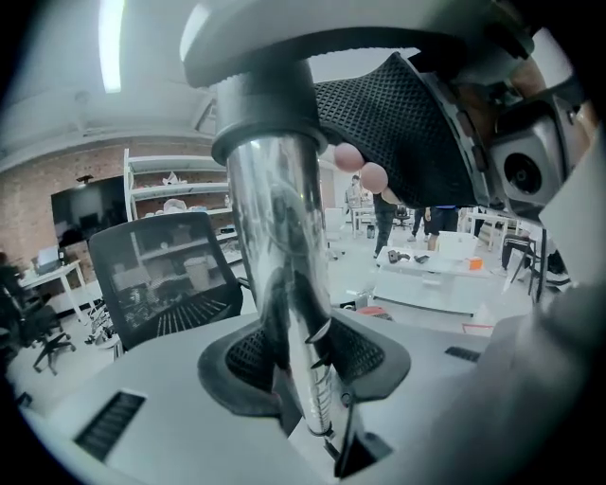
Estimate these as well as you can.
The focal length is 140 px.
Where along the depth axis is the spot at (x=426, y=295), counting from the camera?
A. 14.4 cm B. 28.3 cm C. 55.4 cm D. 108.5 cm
D.
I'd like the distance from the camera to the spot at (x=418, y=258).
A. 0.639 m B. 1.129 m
B.
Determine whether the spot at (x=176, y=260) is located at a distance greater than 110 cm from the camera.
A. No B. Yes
A.
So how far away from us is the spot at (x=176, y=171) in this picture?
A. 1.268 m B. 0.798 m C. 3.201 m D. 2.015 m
D.
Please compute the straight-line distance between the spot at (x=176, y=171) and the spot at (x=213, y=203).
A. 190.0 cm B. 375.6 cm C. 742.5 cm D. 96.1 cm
D.
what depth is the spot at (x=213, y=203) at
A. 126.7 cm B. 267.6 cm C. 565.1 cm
B.
